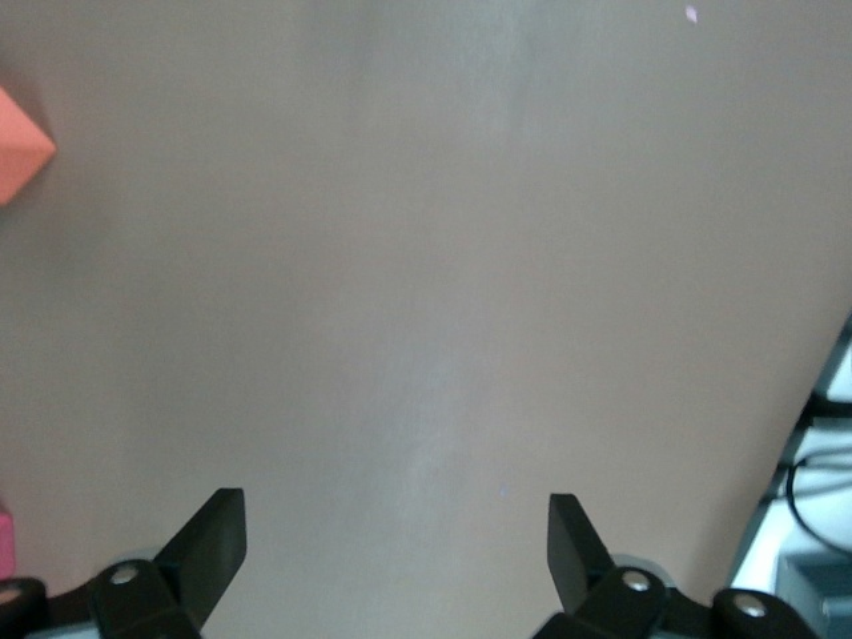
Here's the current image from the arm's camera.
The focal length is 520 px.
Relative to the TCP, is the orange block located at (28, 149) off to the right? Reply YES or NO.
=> NO
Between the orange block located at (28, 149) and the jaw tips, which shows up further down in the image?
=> the jaw tips
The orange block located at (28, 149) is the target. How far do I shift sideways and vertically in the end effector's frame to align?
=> 0.25 metres left, 0.16 metres up
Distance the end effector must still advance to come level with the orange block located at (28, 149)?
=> 0.18 metres
